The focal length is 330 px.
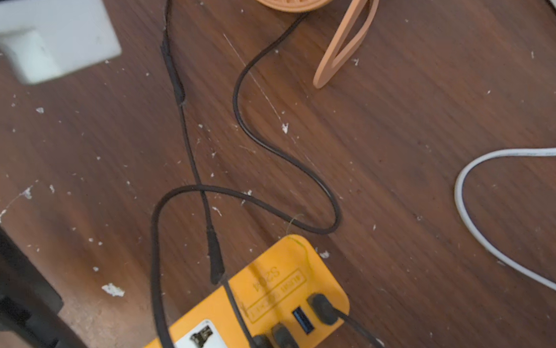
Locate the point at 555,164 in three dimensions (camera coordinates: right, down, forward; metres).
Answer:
(0.170, -0.004, 0.228)

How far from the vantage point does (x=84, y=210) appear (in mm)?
194

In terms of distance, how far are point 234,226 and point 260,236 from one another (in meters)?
0.017

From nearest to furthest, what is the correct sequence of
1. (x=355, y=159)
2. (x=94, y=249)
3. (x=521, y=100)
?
(x=94, y=249) → (x=355, y=159) → (x=521, y=100)

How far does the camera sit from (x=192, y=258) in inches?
7.47

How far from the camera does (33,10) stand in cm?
9.2

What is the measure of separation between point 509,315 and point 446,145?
0.324 ft

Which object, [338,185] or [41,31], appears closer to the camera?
[41,31]

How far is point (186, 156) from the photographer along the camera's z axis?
21.0cm

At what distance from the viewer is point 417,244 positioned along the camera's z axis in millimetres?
206

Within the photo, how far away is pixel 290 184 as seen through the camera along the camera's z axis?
0.210 meters

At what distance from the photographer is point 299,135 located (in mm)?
221

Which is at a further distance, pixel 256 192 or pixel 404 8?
pixel 404 8

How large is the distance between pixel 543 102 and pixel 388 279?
0.497 ft

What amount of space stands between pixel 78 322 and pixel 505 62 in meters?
0.312

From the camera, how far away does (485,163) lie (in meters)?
0.225

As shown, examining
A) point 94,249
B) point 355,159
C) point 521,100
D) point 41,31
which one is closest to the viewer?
point 41,31

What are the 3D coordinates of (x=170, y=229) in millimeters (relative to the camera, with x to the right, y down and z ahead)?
(-66, 32, 194)

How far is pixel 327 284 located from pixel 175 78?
0.154 m

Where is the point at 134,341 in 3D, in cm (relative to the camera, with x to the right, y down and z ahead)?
(-8.1, 8.9, 17.2)

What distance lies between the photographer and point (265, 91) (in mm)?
228

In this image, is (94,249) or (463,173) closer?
(94,249)

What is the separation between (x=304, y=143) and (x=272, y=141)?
20 mm
